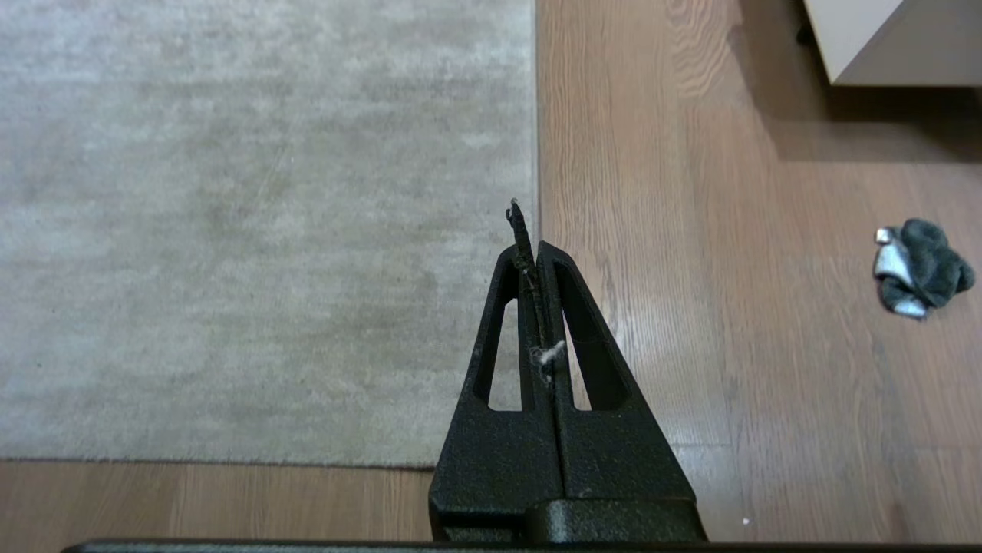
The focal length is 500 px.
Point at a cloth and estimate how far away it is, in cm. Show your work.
Location: (920, 267)
Edge pixels: (887, 226), (941, 307)
Apparent span = sqrt((941 - 887)**2 + (307 - 226)**2) = 97 px
Actual span ~ 14.8 cm
Depth = focal length * actual span / apparent span = 500 * 14.8 / 97 = 76.3 cm
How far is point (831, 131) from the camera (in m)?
0.899
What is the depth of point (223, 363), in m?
0.729
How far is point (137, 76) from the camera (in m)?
0.927
